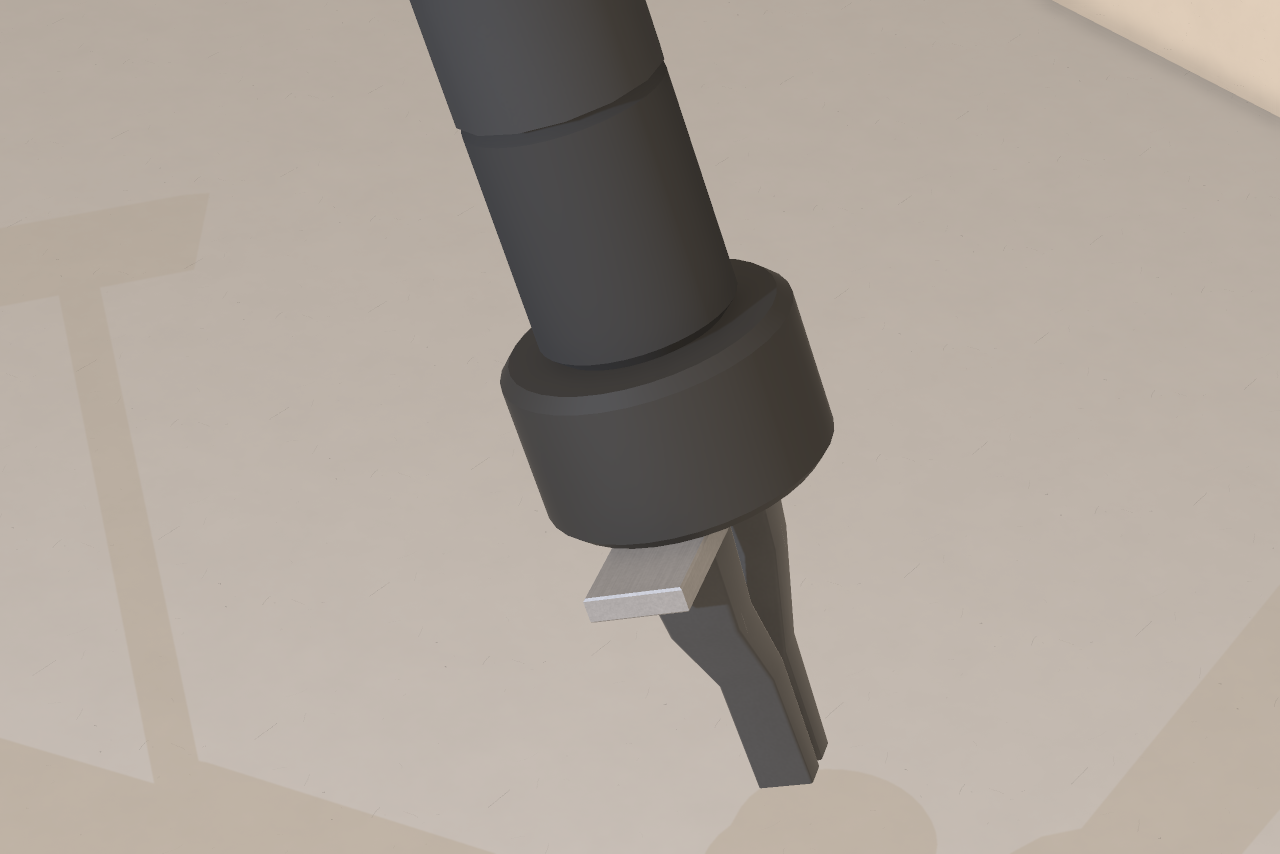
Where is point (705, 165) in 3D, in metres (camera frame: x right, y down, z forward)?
(0.080, -0.318, 3.608)

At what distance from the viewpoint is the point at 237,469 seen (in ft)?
10.036

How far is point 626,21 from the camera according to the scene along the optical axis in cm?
59.0

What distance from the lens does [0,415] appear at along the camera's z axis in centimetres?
313.5

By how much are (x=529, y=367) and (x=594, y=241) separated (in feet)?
0.139

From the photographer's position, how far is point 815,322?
130.45 inches

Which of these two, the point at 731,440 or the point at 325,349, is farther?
the point at 325,349

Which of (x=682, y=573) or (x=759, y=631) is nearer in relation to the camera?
(x=682, y=573)

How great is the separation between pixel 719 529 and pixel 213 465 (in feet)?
8.157

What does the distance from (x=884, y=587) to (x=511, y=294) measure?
663mm

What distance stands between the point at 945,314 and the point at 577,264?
2.753 metres

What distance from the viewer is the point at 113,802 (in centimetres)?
263.0

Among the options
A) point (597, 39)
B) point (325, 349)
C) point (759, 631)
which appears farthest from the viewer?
point (325, 349)

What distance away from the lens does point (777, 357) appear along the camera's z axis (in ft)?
2.022

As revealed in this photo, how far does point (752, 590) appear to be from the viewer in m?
0.669

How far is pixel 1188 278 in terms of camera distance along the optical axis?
11.171ft

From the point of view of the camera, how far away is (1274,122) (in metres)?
3.723

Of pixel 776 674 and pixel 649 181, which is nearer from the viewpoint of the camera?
pixel 649 181

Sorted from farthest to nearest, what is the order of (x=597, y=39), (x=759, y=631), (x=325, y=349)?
(x=325, y=349)
(x=759, y=631)
(x=597, y=39)

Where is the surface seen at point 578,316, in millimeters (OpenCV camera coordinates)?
(-13, -23, 610)

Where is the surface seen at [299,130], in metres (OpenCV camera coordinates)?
(-0.421, -0.366, 3.666)

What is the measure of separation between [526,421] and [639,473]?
0.028 meters

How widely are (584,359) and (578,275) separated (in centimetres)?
2.0
